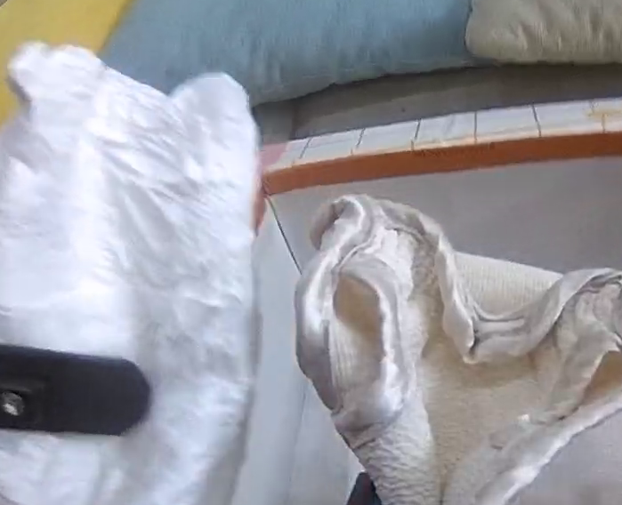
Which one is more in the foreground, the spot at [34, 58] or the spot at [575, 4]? The spot at [34, 58].
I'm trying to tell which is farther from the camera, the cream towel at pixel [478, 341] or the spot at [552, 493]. The spot at [552, 493].
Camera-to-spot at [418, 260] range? About 0.147 metres.
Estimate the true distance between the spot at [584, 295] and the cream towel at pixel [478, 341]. About 0.025 metres.
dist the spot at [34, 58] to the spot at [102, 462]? About 0.089 metres.
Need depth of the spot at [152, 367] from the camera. About 0.145 metres.
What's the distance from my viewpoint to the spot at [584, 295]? About 0.133 metres.
